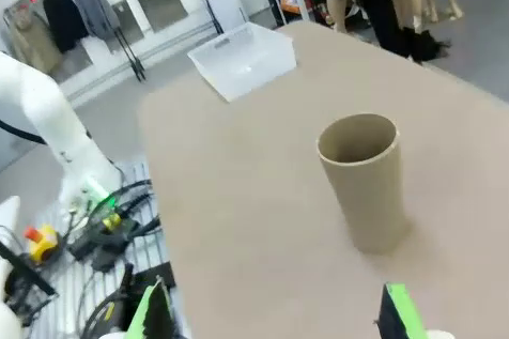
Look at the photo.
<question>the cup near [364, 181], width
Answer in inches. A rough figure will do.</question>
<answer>3 inches wide.</answer>
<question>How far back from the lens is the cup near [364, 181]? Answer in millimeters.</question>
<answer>It's roughly 368 millimeters from the lens.</answer>
